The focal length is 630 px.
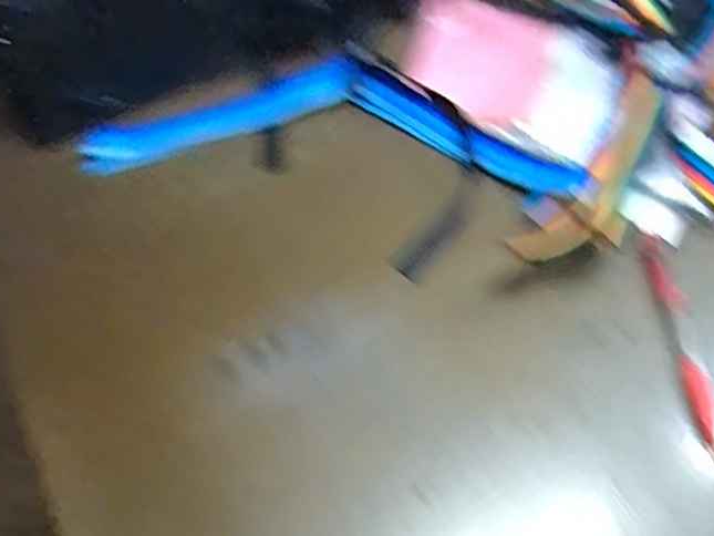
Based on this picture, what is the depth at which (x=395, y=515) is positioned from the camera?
1.037 feet

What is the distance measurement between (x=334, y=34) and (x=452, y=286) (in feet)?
0.757

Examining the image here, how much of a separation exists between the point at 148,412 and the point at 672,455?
0.880 feet

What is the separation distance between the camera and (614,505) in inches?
12.01

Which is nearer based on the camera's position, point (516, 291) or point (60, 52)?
point (516, 291)

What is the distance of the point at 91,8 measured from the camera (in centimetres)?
41.6

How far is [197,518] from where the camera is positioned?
314 mm

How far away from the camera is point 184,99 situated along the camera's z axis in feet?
1.541

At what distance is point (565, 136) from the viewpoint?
0.407 metres

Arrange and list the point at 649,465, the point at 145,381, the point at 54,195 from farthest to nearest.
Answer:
the point at 54,195 → the point at 145,381 → the point at 649,465

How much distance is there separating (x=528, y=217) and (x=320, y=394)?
0.163m

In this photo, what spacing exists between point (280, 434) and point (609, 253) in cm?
21.0

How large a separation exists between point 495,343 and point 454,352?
0.023m

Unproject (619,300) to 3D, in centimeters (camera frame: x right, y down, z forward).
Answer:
(14.6, 1.8, 34.8)

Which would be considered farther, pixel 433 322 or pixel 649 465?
pixel 433 322

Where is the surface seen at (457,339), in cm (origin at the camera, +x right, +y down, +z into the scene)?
(5.7, 4.0, 35.5)

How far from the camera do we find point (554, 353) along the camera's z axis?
1.125ft

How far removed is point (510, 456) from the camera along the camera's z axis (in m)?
0.324

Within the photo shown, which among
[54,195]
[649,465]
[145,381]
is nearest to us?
[649,465]

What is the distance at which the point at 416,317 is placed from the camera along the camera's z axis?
1.180ft

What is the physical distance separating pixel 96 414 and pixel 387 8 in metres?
0.350

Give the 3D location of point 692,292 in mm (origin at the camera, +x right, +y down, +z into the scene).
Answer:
(187, 14, 347)
